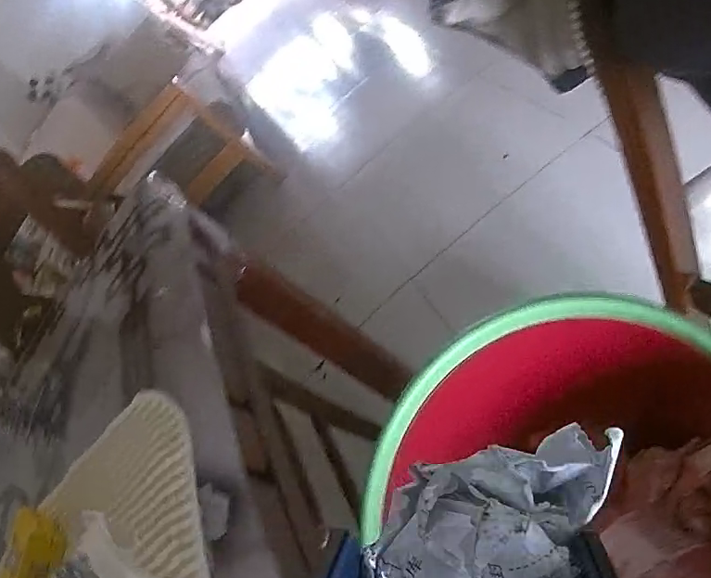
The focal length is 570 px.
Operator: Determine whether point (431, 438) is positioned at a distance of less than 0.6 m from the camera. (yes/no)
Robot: yes
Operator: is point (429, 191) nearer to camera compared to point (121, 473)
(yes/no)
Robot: no
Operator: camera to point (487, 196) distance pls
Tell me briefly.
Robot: Point (487, 196) sits about 1.45 m away.
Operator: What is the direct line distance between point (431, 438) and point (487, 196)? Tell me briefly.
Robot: Estimated: 1.19 m.
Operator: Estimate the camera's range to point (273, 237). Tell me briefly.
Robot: Looks like 2.08 m.
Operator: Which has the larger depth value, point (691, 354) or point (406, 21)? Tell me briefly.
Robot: Point (406, 21) is the farther one.
